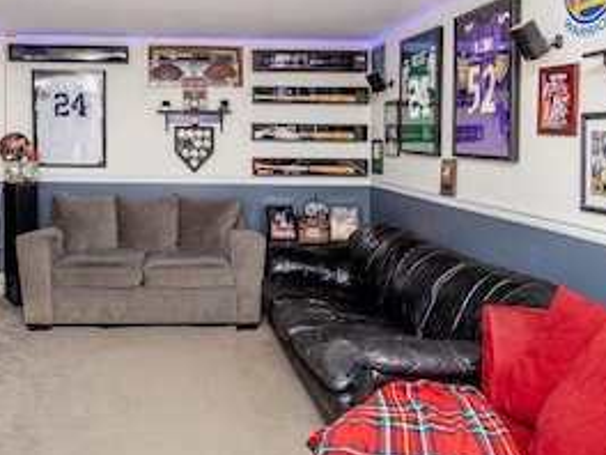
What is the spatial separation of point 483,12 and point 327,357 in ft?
6.88

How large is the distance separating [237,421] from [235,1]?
2.52 metres

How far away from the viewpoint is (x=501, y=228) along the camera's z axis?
388 centimetres

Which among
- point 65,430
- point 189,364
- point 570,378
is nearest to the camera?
point 570,378

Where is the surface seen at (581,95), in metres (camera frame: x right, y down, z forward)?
(1.13, -0.55, 3.16)

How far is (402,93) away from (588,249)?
8.45 feet

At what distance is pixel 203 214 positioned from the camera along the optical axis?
5692 mm

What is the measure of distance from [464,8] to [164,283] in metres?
2.61

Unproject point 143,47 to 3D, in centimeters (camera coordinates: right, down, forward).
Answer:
(-137, -154, 600)

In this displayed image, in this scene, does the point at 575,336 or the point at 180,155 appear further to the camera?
the point at 180,155

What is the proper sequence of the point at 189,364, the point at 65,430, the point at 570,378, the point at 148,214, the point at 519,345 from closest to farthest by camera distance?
the point at 570,378
the point at 519,345
the point at 65,430
the point at 189,364
the point at 148,214

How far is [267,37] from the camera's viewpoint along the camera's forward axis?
6.08m

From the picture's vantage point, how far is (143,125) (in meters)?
6.08

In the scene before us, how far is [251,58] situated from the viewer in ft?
20.3

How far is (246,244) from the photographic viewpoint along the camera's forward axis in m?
5.06

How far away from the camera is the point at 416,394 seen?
102 inches

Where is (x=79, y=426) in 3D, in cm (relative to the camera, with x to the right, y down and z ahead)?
(-104, 92, 325)

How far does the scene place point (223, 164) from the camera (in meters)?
6.26

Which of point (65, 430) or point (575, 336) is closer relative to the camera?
point (575, 336)

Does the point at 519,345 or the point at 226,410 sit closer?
the point at 519,345

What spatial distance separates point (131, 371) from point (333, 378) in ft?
5.11

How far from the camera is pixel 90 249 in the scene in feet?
17.6

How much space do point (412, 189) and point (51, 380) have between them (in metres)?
2.82
